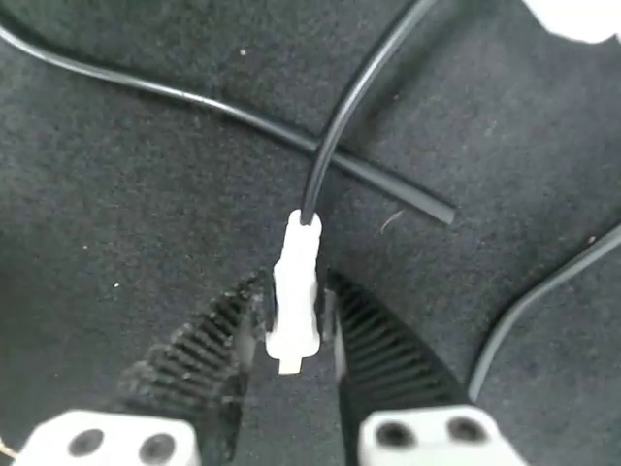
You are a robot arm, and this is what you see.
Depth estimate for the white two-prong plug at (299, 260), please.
11.9 centimeters

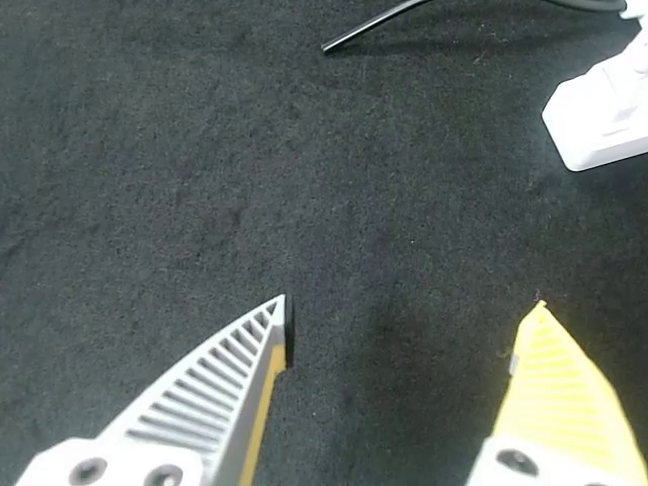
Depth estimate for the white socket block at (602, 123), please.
15.3 centimeters

